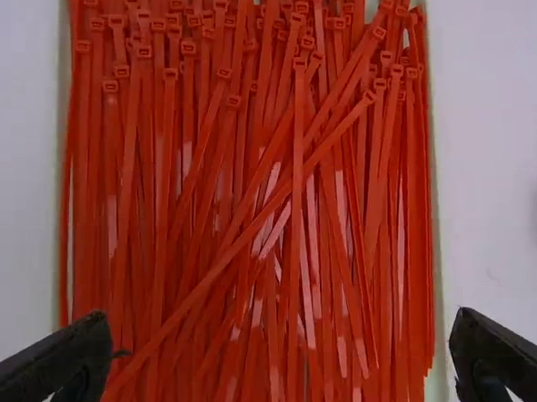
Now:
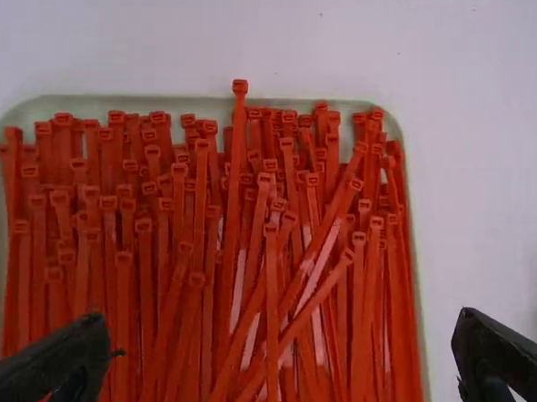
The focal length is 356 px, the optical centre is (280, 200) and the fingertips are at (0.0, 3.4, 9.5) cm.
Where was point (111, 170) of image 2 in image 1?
[159, 7]
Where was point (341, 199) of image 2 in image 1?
[365, 45]
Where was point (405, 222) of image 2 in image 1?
[424, 85]
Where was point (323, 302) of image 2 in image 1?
[345, 133]
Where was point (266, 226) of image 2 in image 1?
[296, 60]
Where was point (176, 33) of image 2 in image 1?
out of view
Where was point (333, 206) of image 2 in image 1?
[358, 51]
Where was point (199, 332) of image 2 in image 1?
[232, 152]
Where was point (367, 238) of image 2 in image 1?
[388, 84]
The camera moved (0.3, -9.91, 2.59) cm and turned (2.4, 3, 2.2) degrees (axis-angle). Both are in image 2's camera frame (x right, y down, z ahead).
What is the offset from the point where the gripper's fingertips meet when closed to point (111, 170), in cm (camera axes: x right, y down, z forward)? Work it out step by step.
Same point in image 1: (159, 7)
Lens distortion: small
Corrected for the turn = (159, 7) rotated by (-2.4, -3, -2.2) degrees = (134, 27)
Parallax in y = 27 - 170 = -143 px
Pixels from centre = 27 - 200 = -173 px
Depth = (focal length * move down - pixels from centre * move ahead) / parallax = (356 * (-9.91) - (-173) * 2.59) / (-143) = (-3527.96 - (-448.07)) / (-143) = -3079.89 / (-143) = 21.5 cm
Right of the camera = (x - centre x) * depth / focal length = (111 - 280) * 21.5 / 356 = -10.2 cm
Down from the camera = (y - centre y) * depth / focal length = (170 - 200) * 21.5 / 356 = -1.8 cm
Offset = (right, down, depth) - fingertips = (-10.2, -1.8, 21.5) - (0.0, 3.4, 9.5) = (-10.2, -5.2, 12.0) cm
Between the fingers? no
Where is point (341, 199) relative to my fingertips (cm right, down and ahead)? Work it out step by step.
Same point in image 1: (365, 45)
Lens distortion: small
Corrected for the turn = (365, 45) rotated by (-2.4, -3, -2.2) degrees = (339, 61)
Parallax in y = 61 - 199 = -138 px
Pixels from centre = 61 - 200 = -139 px
Depth = (focal length * move down - pixels from centre * move ahead) / parallax = (356 * (-9.91) - (-139) * 2.59) / (-138) = (-3527.96 - (-360.01)) / (-138) = -3167.95 / (-138) = 23.0 cm
Right of the camera = (x - centre x) * depth / focal length = (341 - 280) * 23.0 / 356 = 3.9 cm
Down from the camera = (y - centre y) * depth / focal length = (199 - 200) * 23.0 / 356 = -0.1 cm
Offset = (right, down, depth) - fingertips = (3.9, -0.1, 23.0) - (0.0, 3.4, 9.5) = (3.9, -3.5, 13.5) cm
Between the fingers? no
